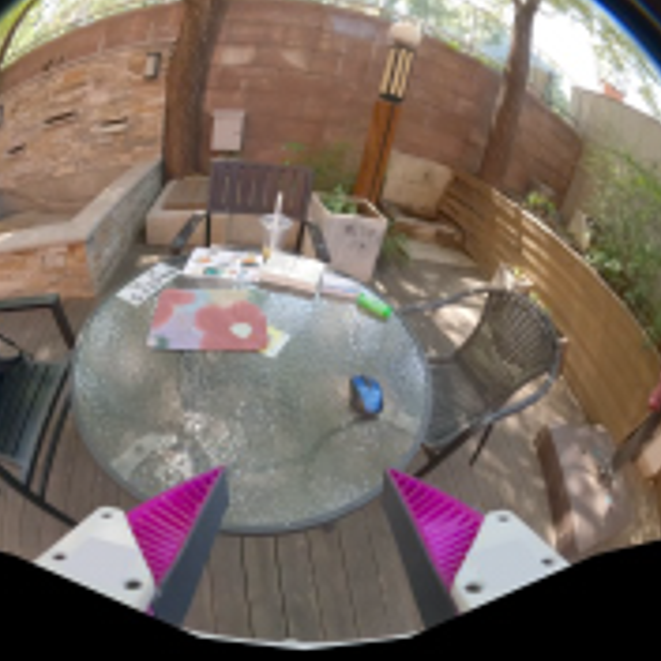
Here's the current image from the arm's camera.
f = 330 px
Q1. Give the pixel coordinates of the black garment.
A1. This image doesn't seem to have a black garment in it.

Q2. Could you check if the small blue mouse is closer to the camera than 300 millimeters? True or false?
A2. false

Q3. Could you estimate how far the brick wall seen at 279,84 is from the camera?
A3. 2688 millimeters

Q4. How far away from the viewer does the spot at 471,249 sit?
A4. 3346 millimeters

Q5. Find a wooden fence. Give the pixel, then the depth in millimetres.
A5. 580,291, 1945 millimeters

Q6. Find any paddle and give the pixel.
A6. I can't find the paddle in this picture.

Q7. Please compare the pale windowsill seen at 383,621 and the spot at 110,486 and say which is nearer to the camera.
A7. I don't see a pale windowsill.

